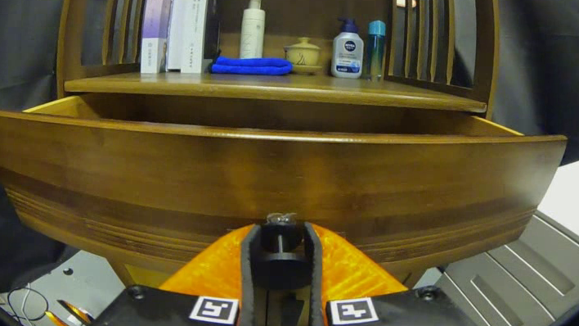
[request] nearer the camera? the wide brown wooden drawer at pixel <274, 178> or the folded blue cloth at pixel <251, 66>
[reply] the wide brown wooden drawer
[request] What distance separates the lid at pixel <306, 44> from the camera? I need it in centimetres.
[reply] 47.5 cm
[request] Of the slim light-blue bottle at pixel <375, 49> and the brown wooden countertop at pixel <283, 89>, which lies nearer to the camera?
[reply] the brown wooden countertop
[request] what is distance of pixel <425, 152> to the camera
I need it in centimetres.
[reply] 14.9 cm
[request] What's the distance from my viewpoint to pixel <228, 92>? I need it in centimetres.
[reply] 24.9 cm
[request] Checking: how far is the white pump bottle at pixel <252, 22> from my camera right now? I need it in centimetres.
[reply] 42.0 cm
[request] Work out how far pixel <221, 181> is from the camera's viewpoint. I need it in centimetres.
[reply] 15.0 cm
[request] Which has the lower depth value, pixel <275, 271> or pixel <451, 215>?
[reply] pixel <275, 271>
